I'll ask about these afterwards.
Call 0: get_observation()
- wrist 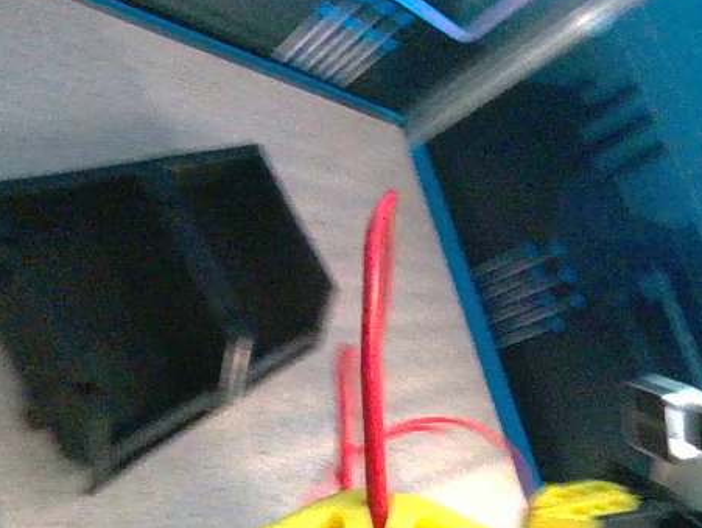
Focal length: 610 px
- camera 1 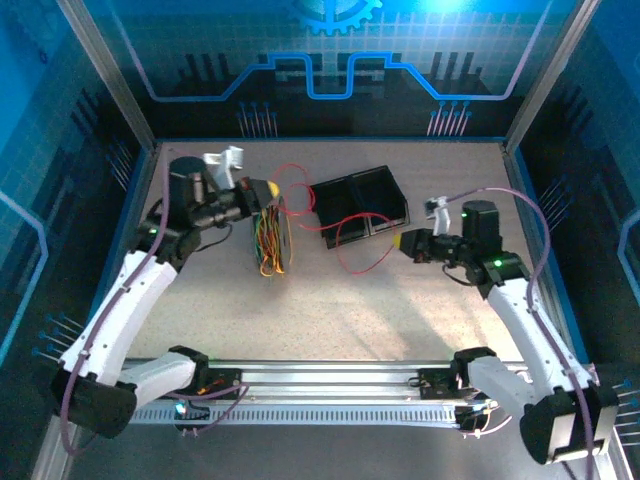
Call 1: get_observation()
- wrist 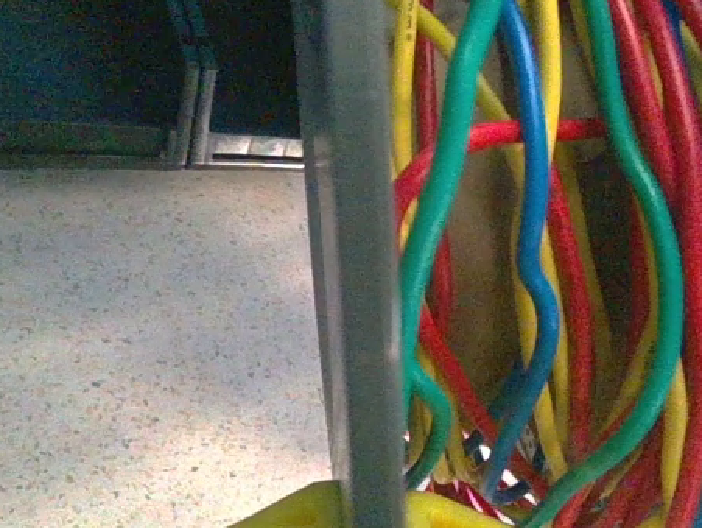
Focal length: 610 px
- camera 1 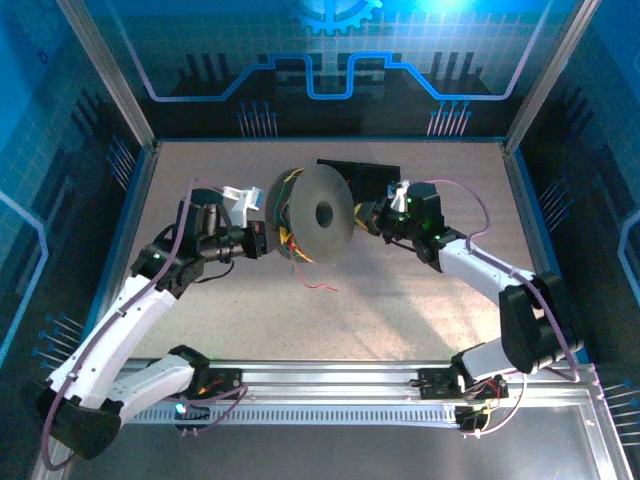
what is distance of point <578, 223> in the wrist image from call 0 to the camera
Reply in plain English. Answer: The scene depth at point <578, 223> in the wrist image from call 0 is 80.1 cm.
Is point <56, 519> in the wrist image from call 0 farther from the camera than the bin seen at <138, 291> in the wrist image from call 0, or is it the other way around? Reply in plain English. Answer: Of point <56, 519> in the wrist image from call 0 and the bin seen at <138, 291> in the wrist image from call 0, the camera is farther from the bin seen at <138, 291> in the wrist image from call 0.
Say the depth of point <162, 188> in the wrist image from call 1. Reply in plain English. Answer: The distance from the camera to point <162, 188> in the wrist image from call 1 is 41.3 cm.
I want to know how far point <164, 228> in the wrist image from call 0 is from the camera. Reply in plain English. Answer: Looking through the camera, point <164, 228> in the wrist image from call 0 is about 42.0 cm away.
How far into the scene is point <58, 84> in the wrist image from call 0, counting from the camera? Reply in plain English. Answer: Point <58, 84> in the wrist image from call 0 appears at a camera distance of 49.6 cm.
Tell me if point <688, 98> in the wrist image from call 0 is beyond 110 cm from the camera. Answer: no
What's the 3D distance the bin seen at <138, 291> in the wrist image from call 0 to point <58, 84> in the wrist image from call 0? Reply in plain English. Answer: distance from the bin seen at <138, 291> in the wrist image from call 0 to point <58, 84> in the wrist image from call 0 is roughly 18.4 cm
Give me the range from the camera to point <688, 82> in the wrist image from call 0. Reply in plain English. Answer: Relative to the camera, point <688, 82> in the wrist image from call 0 sits at a depth of 72.5 cm.
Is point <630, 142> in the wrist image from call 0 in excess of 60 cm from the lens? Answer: yes
